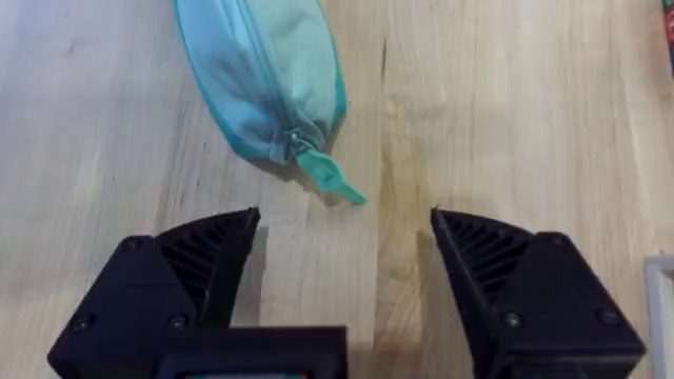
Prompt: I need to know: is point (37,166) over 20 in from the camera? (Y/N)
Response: N

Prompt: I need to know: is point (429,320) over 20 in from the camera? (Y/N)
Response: N

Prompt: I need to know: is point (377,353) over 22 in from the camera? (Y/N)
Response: N

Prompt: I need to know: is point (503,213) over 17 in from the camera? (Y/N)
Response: N

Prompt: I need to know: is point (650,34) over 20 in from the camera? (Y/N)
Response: N

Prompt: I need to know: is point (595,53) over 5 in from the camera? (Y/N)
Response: Y

